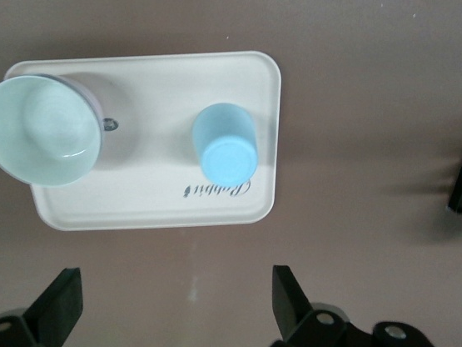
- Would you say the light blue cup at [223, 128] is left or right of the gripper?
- right
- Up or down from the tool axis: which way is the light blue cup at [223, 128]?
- up
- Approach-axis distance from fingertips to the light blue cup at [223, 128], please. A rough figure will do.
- roughly 6 inches
